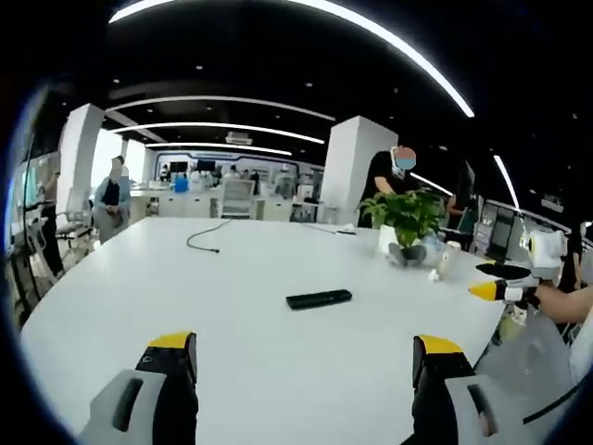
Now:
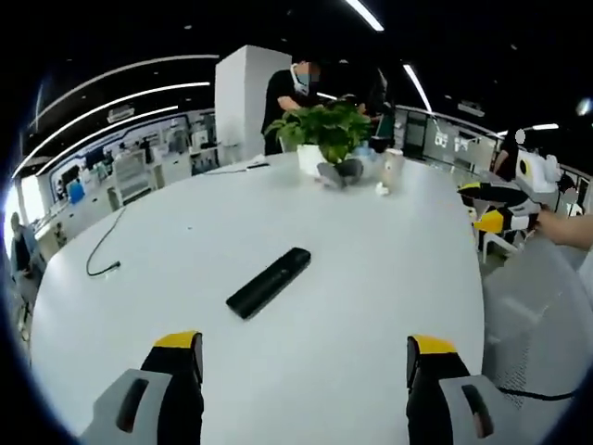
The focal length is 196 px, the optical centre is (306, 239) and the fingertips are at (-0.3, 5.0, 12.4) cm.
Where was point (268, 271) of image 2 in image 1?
[320, 294]
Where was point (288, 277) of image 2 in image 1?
[331, 302]
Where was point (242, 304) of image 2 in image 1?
[294, 302]
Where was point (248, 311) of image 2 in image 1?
[297, 306]
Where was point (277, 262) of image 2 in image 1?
[328, 292]
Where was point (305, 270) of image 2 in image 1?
[344, 303]
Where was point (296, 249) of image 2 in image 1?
[345, 291]
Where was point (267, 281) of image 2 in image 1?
[316, 298]
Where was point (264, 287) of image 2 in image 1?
[313, 300]
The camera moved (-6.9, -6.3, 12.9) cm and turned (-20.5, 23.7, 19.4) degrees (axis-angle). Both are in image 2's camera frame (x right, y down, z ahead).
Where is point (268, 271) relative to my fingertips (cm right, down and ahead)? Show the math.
Same point in image 1: (320, 294)
Lens distortion: small
With the camera's turn undone = (320, 294) rotated by (20.5, -23.7, -19.4) degrees = (244, 230)
Disparity in y = 230 − 271 = -41 px
Pixels from centre = 230 − 239 = -9 px
Depth = (focal length × move down − pixels from centre × move ahead) ÷ disparity = (196 × (-6.3) − (-9) × 12.9) ÷ (-41) = (-1234.8 − (-116.1)) ÷ (-41) = -1118.7 ÷ (-41) = 27.3 cm
Right of the camera ≈ -5.4 cm
Down from the camera ≈ 4.5 cm
From the fingertips = (right, down, depth) − fingertips = (-5.4, 4.5, 27.3) − (-0.3, 5.0, 12.4) = (-5.1, -0.5, 14.9) cm
Would the fingertips close on that exact spot? no
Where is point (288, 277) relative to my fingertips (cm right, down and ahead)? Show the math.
Same point in image 1: (331, 302)
Lens distortion: small
With the camera's turn undone = (331, 302) rotated by (20.5, -23.7, -19.4) degrees = (257, 233)
Disparity in y = 233 − 277 = -44 px
Pixels from centre = 233 − 239 = -6 px
Depth = (focal length × move down − pixels from centre × move ahead) ÷ disparity = (196 × (-6.3) − (-6) × 12.9) ÷ (-44) = (-1234.8 − (-77.4)) ÷ (-44) = -1157.4 ÷ (-44) = 26.3 cm
Right of the camera = (x − centre x) × depth ÷ focal length = (288 − 306) × 26.3 ÷ 196 = -2.4 cm
Down from the camera = (y − centre y) × depth ÷ focal length = (277 − 239) × 26.3 ÷ 196 = 5.1 cm
From the fingertips = (right, down, depth) − fingertips = (-2.4, 5.1, 26.3) − (-0.3, 5.0, 12.4) = (-2.1, 0.1, 13.9) cm
Would the fingertips close on that exact spot? no
